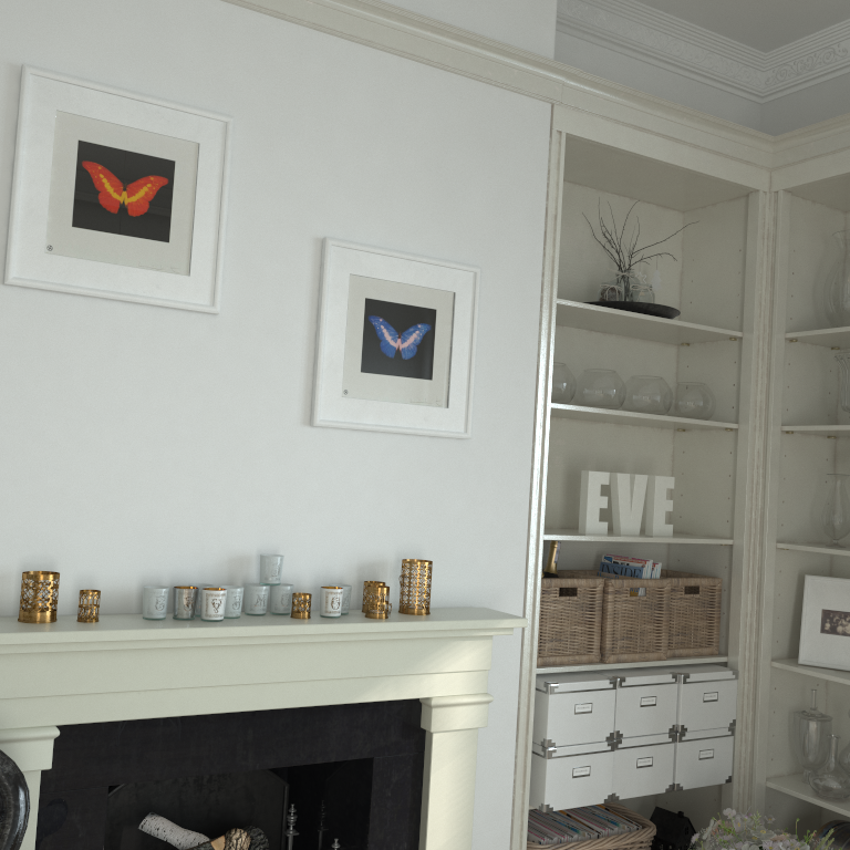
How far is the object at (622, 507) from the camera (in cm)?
334.2
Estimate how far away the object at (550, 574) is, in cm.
329.9
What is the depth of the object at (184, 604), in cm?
228.6
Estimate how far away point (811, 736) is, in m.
3.332
